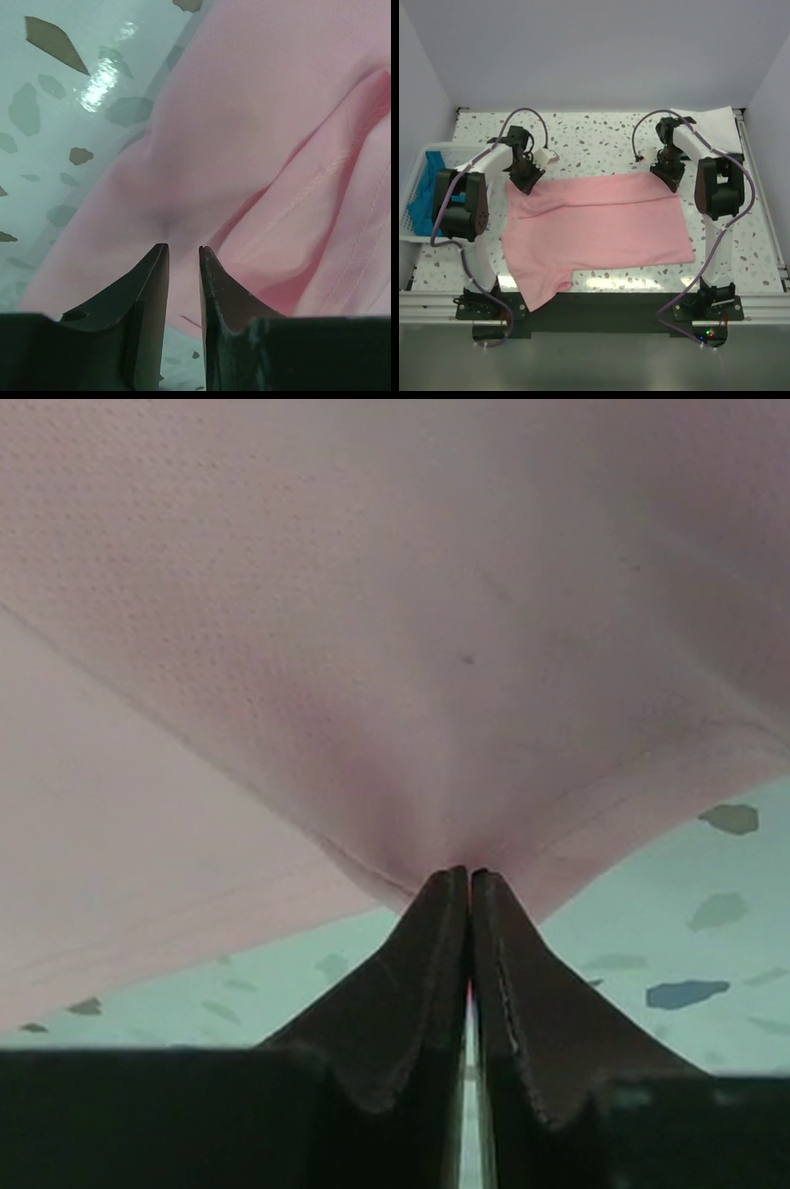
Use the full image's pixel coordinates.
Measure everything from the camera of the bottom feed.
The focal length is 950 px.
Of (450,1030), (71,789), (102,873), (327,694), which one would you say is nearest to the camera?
(450,1030)

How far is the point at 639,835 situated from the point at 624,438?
7.3 centimetres

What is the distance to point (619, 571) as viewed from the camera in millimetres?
109

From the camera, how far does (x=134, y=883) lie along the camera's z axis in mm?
206

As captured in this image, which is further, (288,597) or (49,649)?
(49,649)

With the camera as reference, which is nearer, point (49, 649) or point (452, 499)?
point (452, 499)

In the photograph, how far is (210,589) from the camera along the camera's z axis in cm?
12.6

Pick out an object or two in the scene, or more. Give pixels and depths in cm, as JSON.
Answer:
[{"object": "pink cloth", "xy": [409, 537], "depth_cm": 11.5}]

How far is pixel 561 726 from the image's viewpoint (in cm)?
13.6

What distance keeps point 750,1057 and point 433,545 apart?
175 mm

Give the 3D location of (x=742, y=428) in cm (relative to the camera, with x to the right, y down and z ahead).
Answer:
(3.2, -3.3, 8.3)

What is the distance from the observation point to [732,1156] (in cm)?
3.1

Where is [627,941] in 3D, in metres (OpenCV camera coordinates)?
(0.048, 0.031, 0.196)

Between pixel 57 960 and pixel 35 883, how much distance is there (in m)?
0.039

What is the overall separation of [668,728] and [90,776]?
0.337ft

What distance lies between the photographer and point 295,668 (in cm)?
13.6

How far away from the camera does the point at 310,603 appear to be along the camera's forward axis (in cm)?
12.7

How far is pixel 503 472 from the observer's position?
103mm
